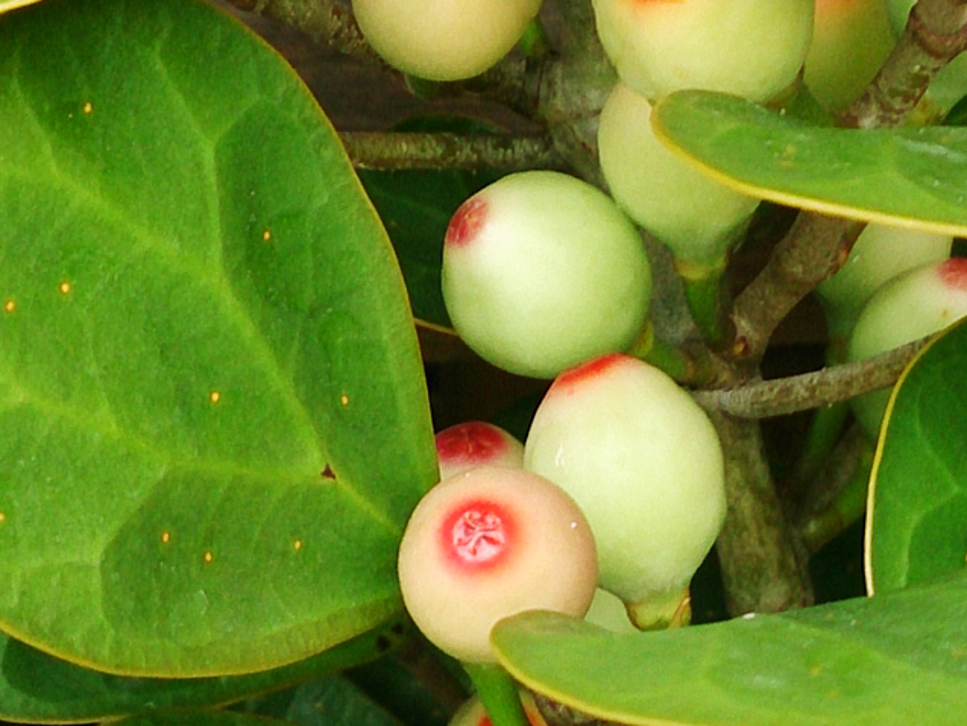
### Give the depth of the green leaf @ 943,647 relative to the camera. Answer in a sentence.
Judging by eye, the green leaf @ 943,647 is 0.140 meters from the camera.

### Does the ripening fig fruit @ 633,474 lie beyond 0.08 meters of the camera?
yep

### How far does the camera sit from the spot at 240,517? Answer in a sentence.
Along the camera's viewing axis, the spot at 240,517 is 0.171 meters out.

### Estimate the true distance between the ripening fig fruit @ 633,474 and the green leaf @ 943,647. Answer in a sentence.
From the ripening fig fruit @ 633,474 to the green leaf @ 943,647 it is 0.031 meters.

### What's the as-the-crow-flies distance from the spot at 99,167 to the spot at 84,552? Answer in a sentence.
The spot at 99,167 and the spot at 84,552 sit about 0.024 meters from each other.

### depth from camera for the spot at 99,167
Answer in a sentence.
The camera sees the spot at 99,167 at a depth of 0.166 meters.

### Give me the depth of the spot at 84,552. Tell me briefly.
The spot at 84,552 is at a depth of 0.162 meters.

